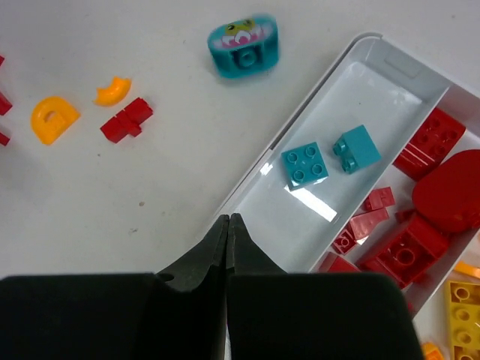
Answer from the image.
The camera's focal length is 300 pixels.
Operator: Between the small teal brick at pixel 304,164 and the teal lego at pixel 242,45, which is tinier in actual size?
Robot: the small teal brick
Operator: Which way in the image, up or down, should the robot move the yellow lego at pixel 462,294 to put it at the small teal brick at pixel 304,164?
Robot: up
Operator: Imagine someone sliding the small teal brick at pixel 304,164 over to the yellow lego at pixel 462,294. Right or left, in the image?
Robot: right
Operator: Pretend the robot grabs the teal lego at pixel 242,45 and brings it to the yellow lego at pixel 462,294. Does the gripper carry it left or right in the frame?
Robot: right
